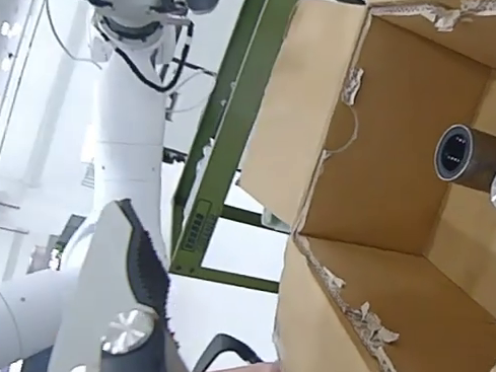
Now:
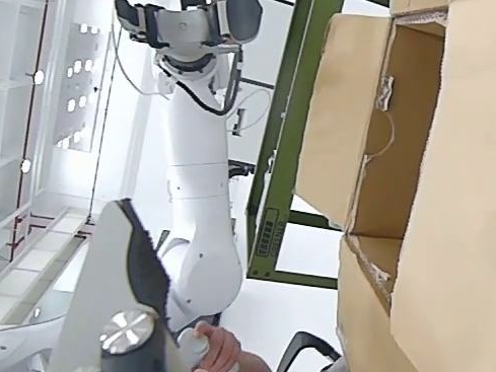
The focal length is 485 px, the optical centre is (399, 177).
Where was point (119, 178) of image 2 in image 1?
[26, 155]
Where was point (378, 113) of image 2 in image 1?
[343, 106]
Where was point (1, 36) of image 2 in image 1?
out of view
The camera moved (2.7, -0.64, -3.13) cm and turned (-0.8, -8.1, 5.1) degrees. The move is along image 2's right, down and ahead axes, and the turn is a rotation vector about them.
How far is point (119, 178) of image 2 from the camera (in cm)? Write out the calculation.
Match in image 1: (26, 155)
Lens distortion: too large to triangulate
Estimated depth ≈ 647.8 cm
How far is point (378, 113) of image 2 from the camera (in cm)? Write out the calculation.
Match in image 1: (343, 106)
Lens distortion: small
Without the rotation = (343, 106) rotated by (0.8, 8.1, -5.1) degrees = (405, 102)
Disparity in x = 405 − 378 = 27 px
Pixels from centre = 405 − 399 = 6 px
Depth = (focal length × move right − pixels from centre × move ahead) / disparity = (485 × 2.7 − 6 × (-3.13)) / 27 = (1309.5 − (-18.78)) / 27 = 1328.28 / 27 = 49.2 cm
